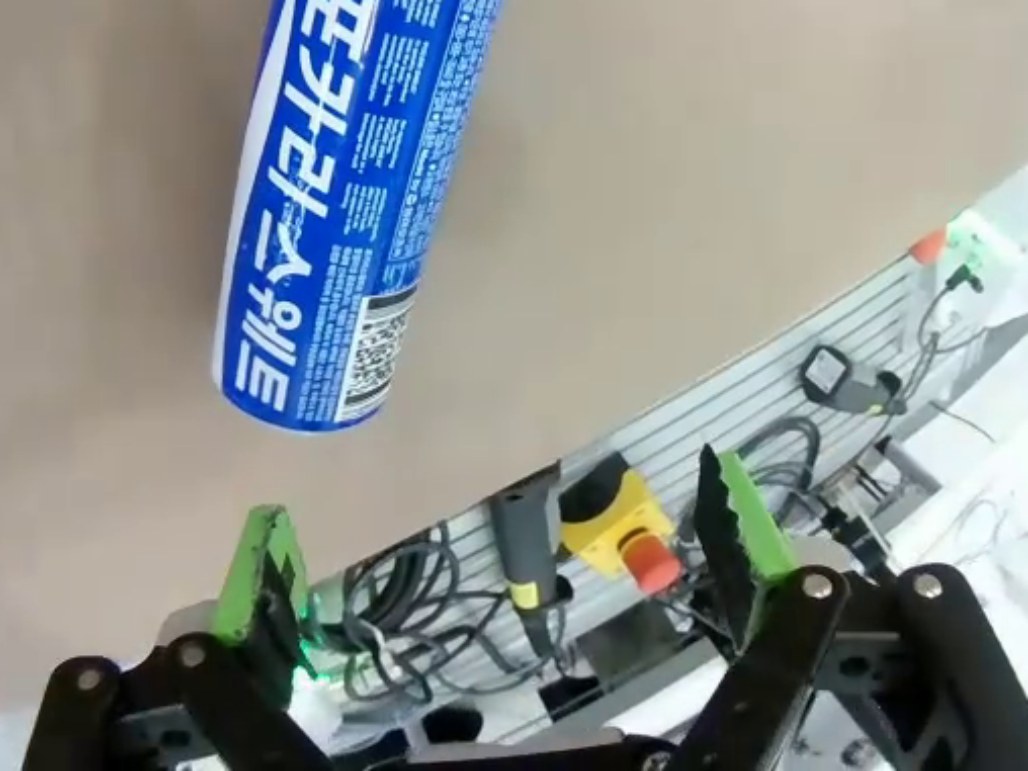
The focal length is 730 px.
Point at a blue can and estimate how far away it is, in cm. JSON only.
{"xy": [361, 164], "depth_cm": 15.9}
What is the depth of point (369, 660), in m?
0.48
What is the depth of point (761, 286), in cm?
32.5
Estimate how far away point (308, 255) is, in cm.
16.9
